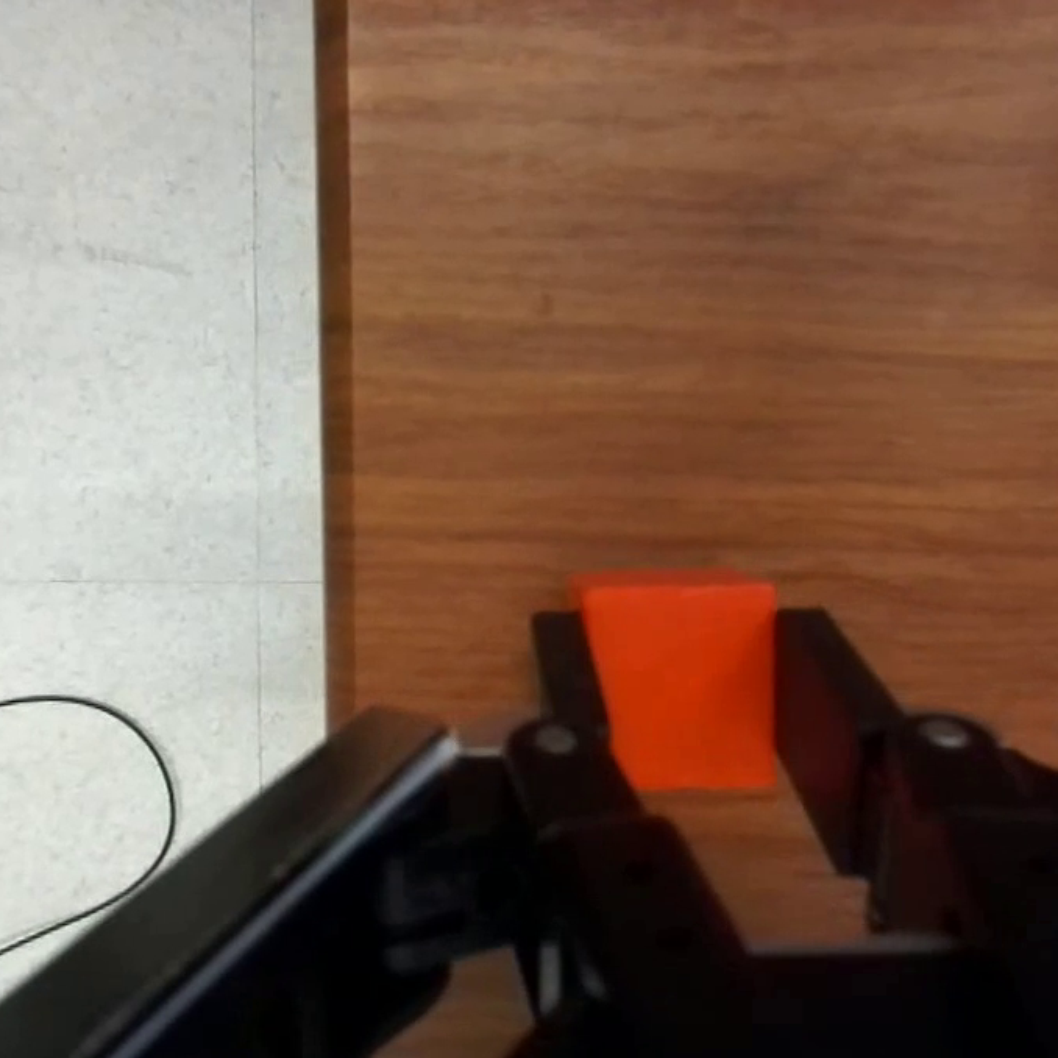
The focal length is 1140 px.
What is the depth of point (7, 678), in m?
0.95
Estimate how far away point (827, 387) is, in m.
0.20
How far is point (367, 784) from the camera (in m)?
0.12
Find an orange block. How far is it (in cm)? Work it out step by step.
Position in the image: (679, 621)
Edge pixels: (673, 572), (677, 789)
Apparent size = √((677 - 673)² + (789 - 572)²) = 217 px
Real size ≈ 3.2 cm
Distance = focal length × real size / apparent size = 1140 × 3.2 / 217 = 16.8 cm
